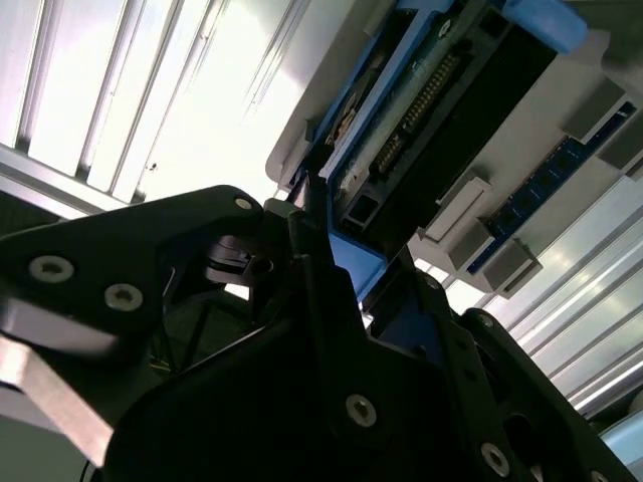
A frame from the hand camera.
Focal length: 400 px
Operator: Estimate the camera's range to point column 562, row 104. Reply in plain English.
Robot: It's roughly 24.2 cm from the lens.
Operator: Point column 66, row 357 from point column 506, row 175, distance? Reply in plain English.
Robot: My estimate is 27.0 cm.
Operator: camera to point column 235, row 87 longer than camera to point column 66, row 357? Answer yes or no.
Robot: yes
Operator: Estimate depth: point column 482, row 416. Reply in plain English.
Robot: 7.5 cm, roughly.
